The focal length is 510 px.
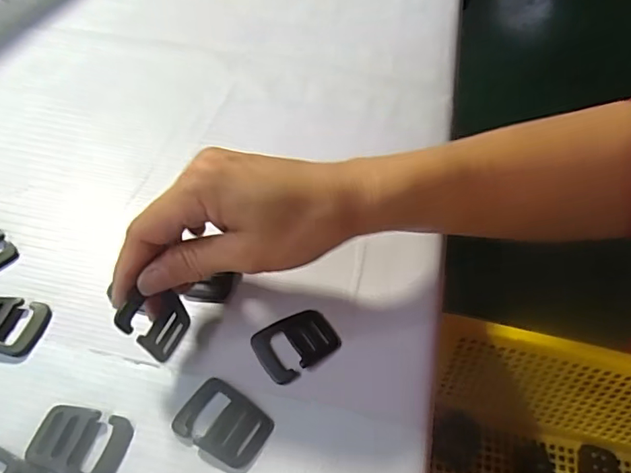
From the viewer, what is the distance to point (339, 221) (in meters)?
0.236

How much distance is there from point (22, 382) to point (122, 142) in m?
0.184

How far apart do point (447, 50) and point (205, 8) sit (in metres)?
0.228

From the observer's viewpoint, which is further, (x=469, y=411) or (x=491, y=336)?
(x=469, y=411)

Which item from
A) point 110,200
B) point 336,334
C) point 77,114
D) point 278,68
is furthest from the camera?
point 278,68

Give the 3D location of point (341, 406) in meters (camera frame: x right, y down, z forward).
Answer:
(0.013, 0.089, 0.261)

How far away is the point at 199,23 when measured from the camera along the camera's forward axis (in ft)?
1.564

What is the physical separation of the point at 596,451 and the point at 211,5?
52.4cm

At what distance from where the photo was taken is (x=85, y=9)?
1.624 ft

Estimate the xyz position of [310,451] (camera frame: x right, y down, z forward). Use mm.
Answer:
(-3, 106, 247)

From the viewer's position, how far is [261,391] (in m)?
0.264

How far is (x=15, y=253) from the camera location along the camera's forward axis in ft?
1.029

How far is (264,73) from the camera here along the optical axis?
43.7 cm

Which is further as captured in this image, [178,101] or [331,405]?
[178,101]

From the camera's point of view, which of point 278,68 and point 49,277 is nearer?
point 49,277

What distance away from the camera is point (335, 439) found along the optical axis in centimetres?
25.1

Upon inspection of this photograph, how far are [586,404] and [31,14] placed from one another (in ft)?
1.953

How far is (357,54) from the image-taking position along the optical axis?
46.5cm

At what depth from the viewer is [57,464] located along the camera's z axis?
0.235 metres

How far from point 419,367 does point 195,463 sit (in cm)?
12.5

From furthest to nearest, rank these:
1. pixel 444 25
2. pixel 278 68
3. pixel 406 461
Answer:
pixel 444 25, pixel 278 68, pixel 406 461

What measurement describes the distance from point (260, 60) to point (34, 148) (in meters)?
0.192

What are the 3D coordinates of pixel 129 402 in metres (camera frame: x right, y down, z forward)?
(-0.094, 0.084, 0.258)
